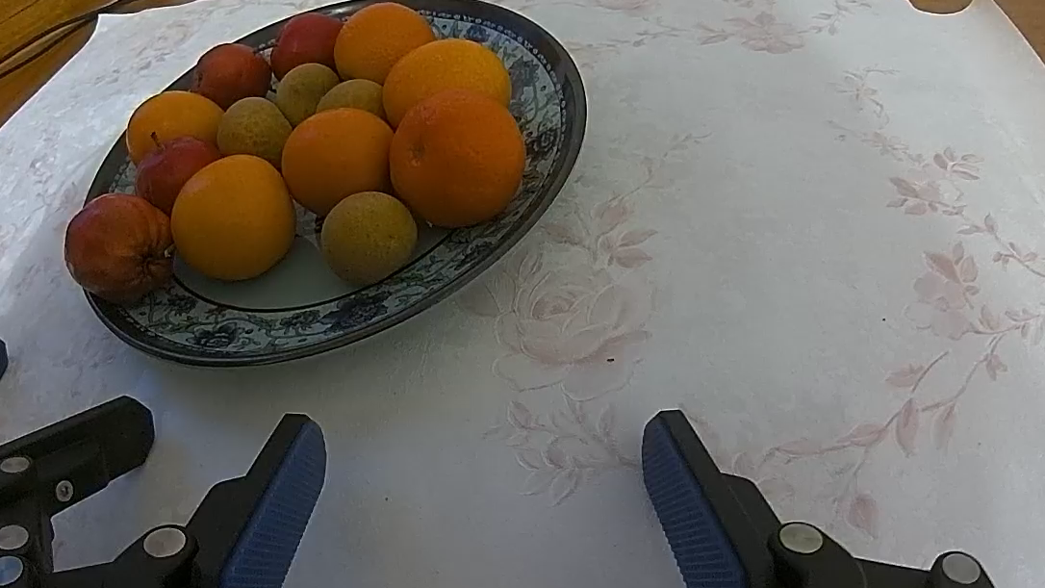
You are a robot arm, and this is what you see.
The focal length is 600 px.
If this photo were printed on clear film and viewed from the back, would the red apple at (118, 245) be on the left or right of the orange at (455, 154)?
right
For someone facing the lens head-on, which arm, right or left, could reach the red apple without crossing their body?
right
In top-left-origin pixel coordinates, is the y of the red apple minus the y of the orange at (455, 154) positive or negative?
positive
